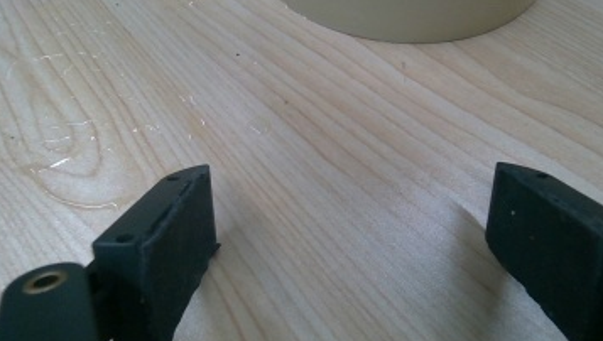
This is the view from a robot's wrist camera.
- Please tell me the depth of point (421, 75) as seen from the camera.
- about 0.129 metres
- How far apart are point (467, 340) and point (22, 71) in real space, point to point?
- about 0.170 metres
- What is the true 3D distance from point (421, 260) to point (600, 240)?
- about 0.047 metres
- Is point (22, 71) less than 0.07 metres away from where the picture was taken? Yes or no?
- no
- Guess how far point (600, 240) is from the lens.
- about 0.057 metres
